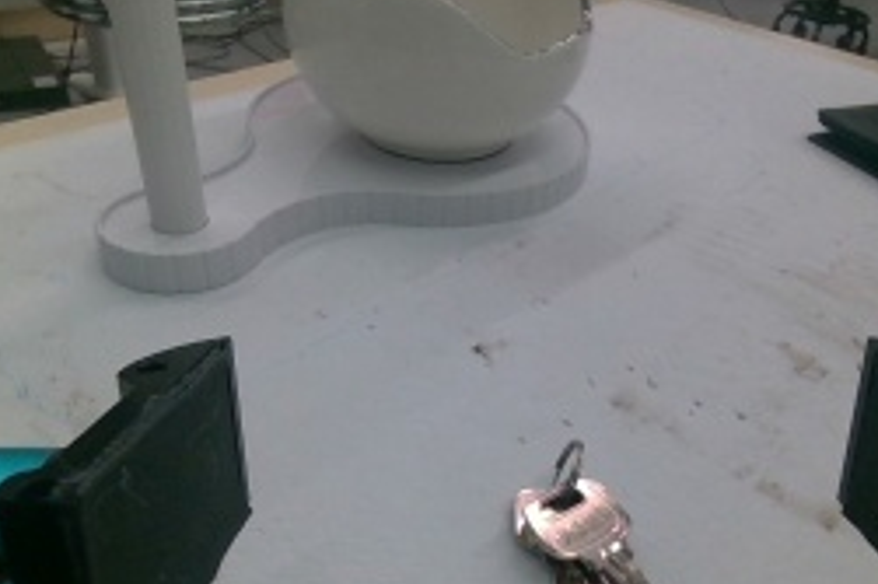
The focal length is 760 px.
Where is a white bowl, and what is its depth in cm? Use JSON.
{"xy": [435, 33], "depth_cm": 28.0}
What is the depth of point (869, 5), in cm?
332.5
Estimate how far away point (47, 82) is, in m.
1.919
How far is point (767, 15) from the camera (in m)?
3.105
